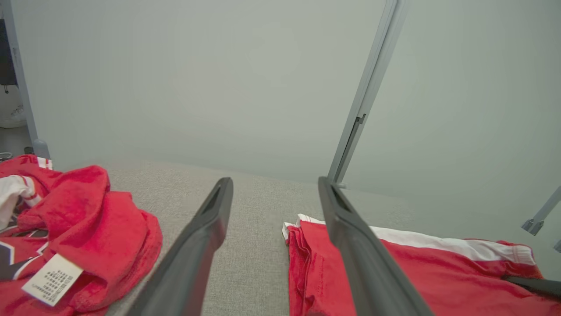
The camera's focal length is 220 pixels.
Q: Can you tell me which is farther away, the spot at x=317, y=64 or the spot at x=83, y=228? Answer in JSON.
A: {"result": "spot at x=317, y=64"}
Q: Determine whether the spot at x=214, y=140 or the spot at x=363, y=203 is closer to the camera. Answer in JSON.
A: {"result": "spot at x=363, y=203"}
Q: In this photo, does the spot at x=389, y=96 lie less than 40 cm from the point the shot was taken from? Answer in JSON.
A: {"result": false}
Q: depth from camera for the spot at x=160, y=77
[centimetres] Answer in JSON.
A: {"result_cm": 60.3}
Q: Checking: how far is the spot at x=83, y=196 from my camera right now, in centimetres? Answer in JSON.
A: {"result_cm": 21.1}
Q: how far the spot at x=160, y=77 from the spot at x=83, y=228
[centimetres] Answer in JSON.
A: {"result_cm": 53.1}
